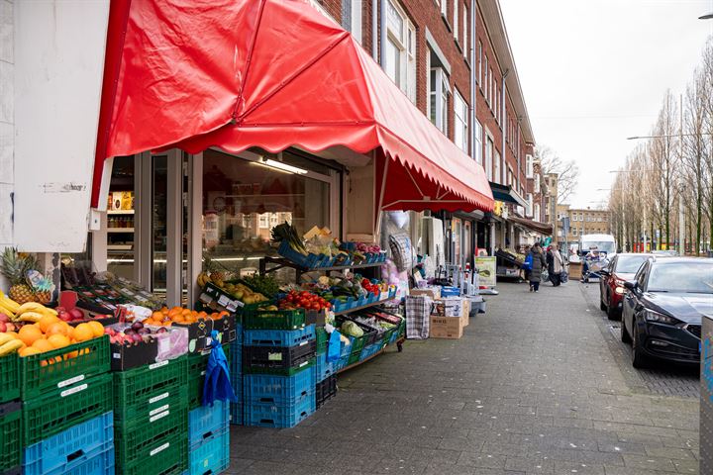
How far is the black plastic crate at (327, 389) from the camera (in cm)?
643.2
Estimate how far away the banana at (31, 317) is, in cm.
367.2
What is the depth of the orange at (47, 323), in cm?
361.7
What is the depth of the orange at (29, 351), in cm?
310.7
